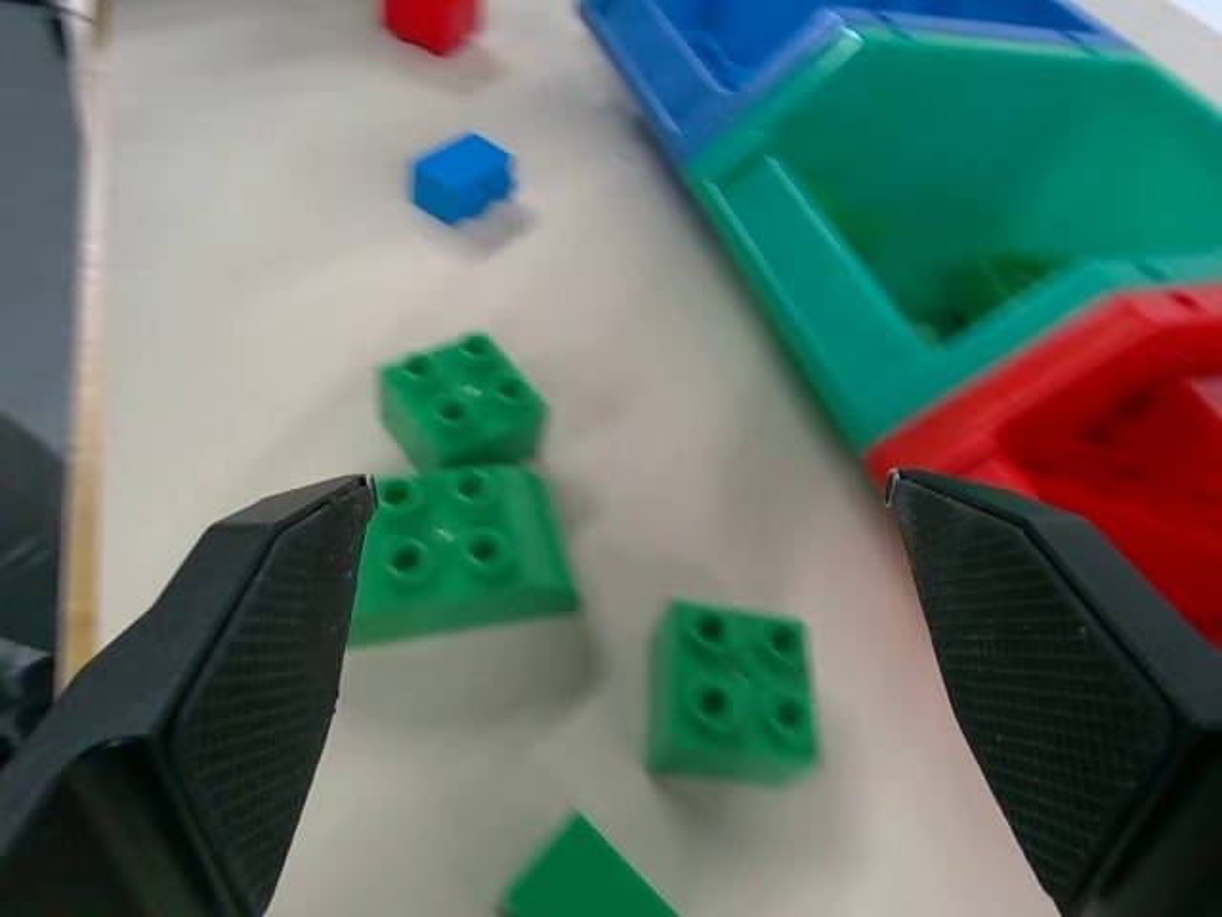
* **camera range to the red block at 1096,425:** 19 cm.
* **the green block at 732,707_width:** 3 cm.
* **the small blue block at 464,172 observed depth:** 26 cm.
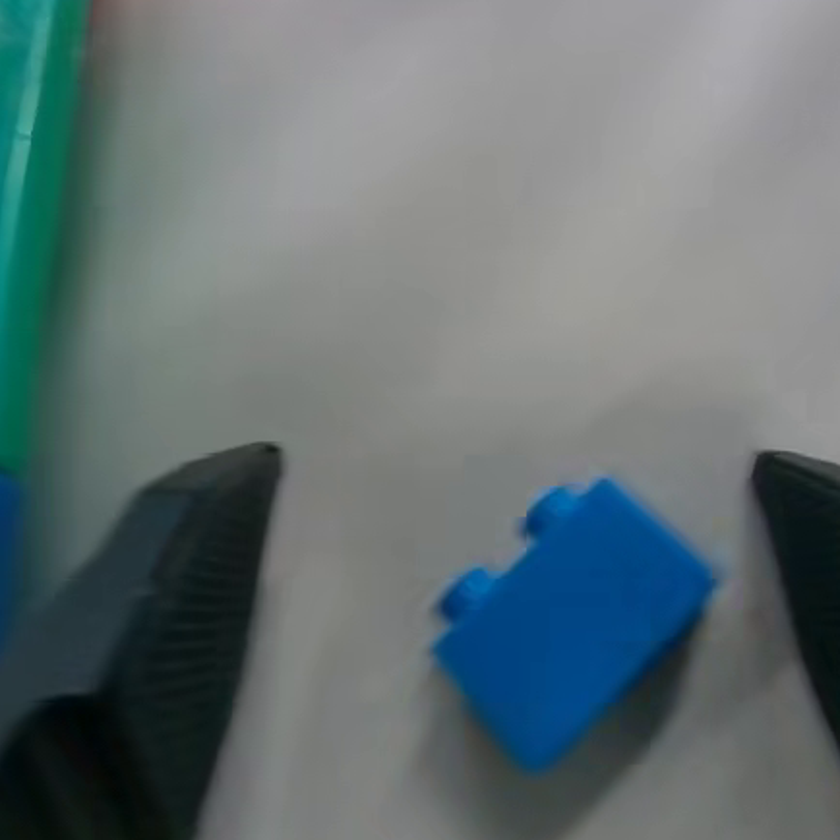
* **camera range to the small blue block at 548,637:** 9 cm.
